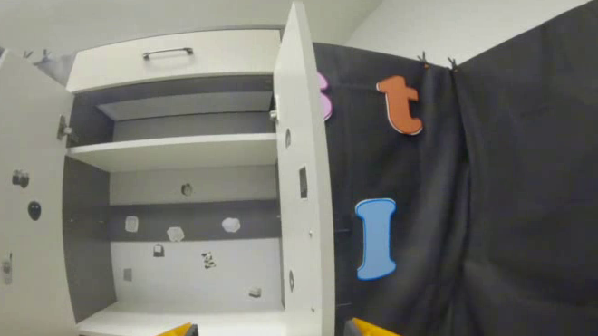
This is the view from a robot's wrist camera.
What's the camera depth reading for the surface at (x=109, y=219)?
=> 672 mm
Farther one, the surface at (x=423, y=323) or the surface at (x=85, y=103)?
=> The surface at (x=423, y=323)
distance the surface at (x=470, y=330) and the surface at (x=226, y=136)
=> 1207 mm
